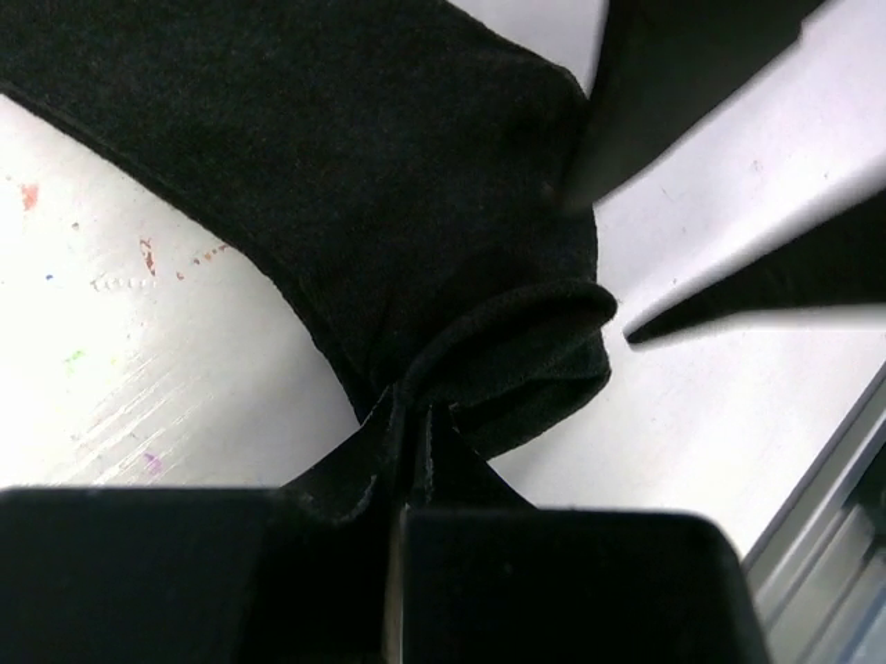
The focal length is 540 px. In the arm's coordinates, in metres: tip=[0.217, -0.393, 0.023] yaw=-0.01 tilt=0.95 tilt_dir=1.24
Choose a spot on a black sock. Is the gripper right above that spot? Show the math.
Black sock: at (346, 179)
Spot straight below the gripper: (406, 395)
Error right in the picture ≈ -0.020 m
Error up in the picture ≈ 0.059 m
Picture right, in the arm's axes = (cos(yaw), sin(yaw)) = (cos(-0.01), sin(-0.01)) = (1.000, -0.010)
Picture up, in the arm's axes = (-sin(yaw), cos(yaw)) = (0.010, 1.000)
Move = error right * picture right + error up * picture up = -0.020 * (1.000, -0.010) + 0.059 * (0.010, 1.000) = (-0.019, 0.059) m
New position = tip + move = (0.217, -0.393) + (-0.019, 0.059) = (0.198, -0.334) m
Distance to move = sqrt((-0.019)^2 + 0.059^2) = 0.062 m
Lined up (within 0.02 m)? 0.062 >= 0.02, so no
